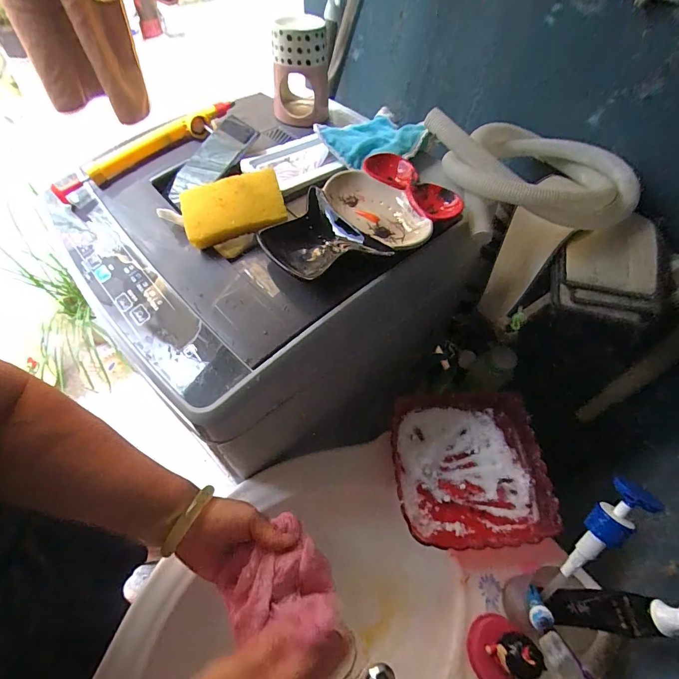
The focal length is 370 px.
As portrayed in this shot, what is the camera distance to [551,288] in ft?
1.692

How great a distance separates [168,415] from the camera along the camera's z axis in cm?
169.0

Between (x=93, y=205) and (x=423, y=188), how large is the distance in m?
0.499

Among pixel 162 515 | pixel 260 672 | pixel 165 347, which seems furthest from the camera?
pixel 165 347

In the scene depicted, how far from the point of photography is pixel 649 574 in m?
0.477

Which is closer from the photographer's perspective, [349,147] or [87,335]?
[349,147]

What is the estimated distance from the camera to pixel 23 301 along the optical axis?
1429mm

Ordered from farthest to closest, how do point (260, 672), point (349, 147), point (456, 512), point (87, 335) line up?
point (87, 335), point (349, 147), point (456, 512), point (260, 672)

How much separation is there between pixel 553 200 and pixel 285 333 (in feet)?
1.179

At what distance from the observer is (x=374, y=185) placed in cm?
51.8

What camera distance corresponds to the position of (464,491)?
53.0 cm

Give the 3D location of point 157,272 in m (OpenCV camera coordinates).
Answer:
(-0.230, -0.084, 0.468)

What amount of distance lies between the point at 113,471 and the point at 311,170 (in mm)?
473

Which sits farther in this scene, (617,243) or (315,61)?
(315,61)

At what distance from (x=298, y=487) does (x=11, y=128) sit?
61.93 inches

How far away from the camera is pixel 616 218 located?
0.515 meters

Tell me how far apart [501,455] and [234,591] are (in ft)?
1.296

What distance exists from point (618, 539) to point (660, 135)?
1.946 feet

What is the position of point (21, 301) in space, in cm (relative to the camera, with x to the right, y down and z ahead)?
(-122.5, -14.7, 142.7)

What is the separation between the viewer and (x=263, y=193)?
1.563ft

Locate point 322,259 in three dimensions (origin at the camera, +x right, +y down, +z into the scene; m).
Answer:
(-0.020, -0.094, 0.437)

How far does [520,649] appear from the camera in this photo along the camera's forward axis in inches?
14.71

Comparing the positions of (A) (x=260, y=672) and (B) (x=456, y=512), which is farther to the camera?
(B) (x=456, y=512)
